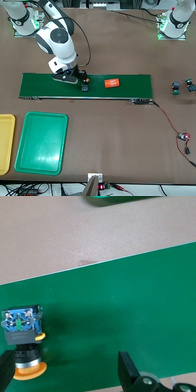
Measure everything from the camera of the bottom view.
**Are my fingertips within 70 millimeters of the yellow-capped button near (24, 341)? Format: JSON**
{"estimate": true}

